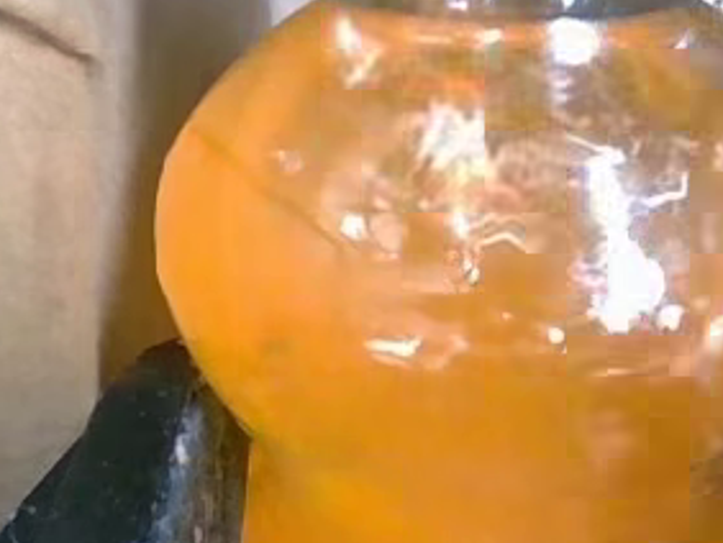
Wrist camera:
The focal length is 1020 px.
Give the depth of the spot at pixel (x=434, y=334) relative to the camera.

71 millimeters

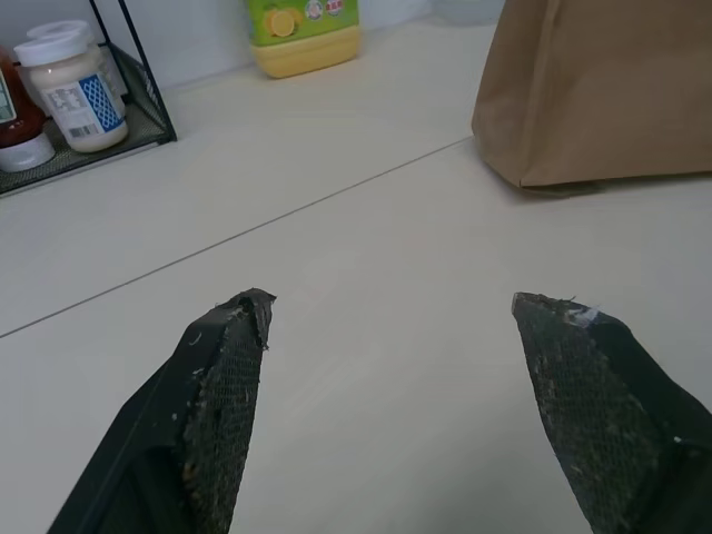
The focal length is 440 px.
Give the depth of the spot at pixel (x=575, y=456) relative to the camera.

77 millimeters

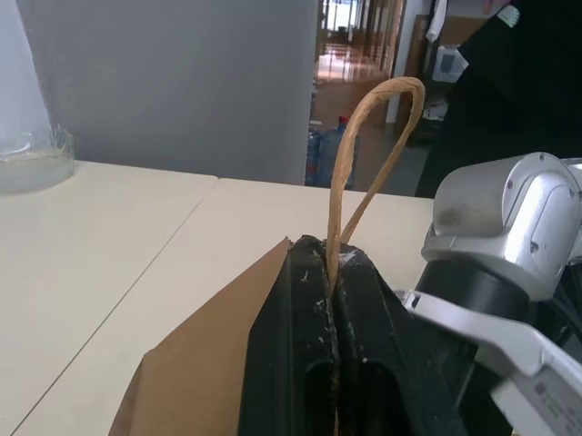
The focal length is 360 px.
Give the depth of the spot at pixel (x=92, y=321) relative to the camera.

346 millimeters

